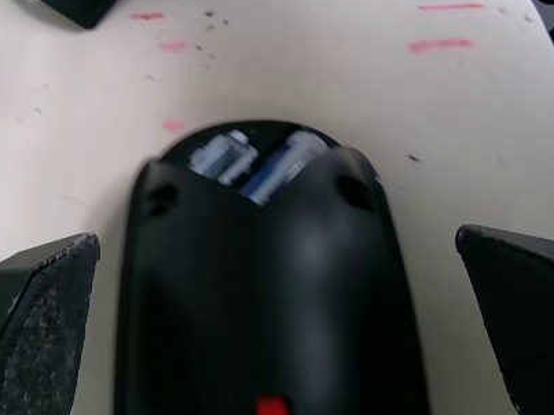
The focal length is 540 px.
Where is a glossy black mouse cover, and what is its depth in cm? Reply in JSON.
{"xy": [272, 385], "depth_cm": 9.6}
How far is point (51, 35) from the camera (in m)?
0.188
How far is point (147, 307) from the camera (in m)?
0.112
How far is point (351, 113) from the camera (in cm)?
16.3
